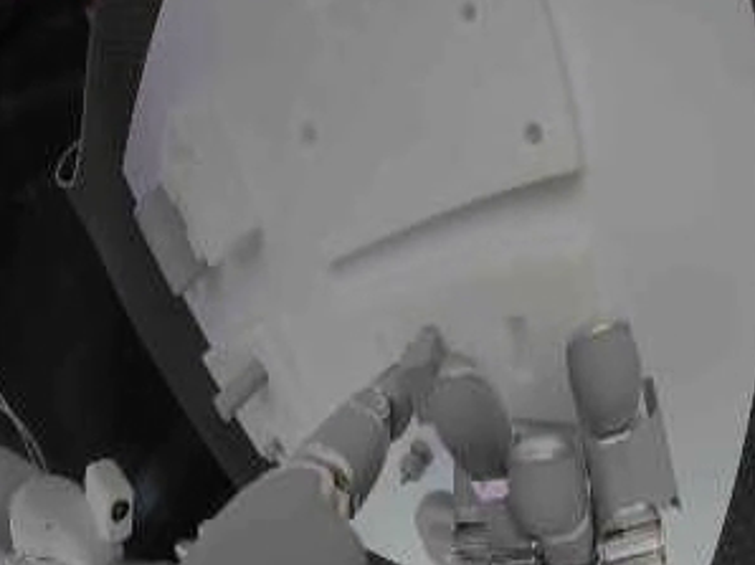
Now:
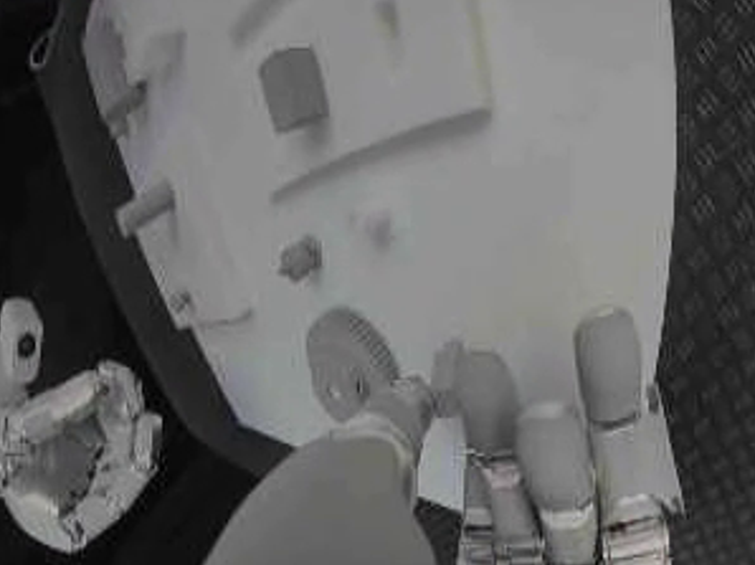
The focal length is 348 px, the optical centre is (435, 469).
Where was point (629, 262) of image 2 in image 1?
[700, 507]
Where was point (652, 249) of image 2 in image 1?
[718, 501]
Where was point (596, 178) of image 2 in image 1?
[683, 459]
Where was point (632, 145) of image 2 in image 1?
[713, 441]
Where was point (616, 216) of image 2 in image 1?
[694, 481]
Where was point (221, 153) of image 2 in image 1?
[317, 349]
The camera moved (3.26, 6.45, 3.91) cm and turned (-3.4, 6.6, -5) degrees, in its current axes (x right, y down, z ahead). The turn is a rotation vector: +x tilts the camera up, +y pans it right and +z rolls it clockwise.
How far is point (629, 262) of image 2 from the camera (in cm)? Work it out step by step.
Match in image 1: (700, 507)
Lens distortion: too large to triangulate
Depth by eye ≈ 8.9 cm
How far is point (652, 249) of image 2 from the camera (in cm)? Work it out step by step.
Match in image 1: (718, 501)
Lens distortion: too large to triangulate
Depth by eye ≈ 8.3 cm
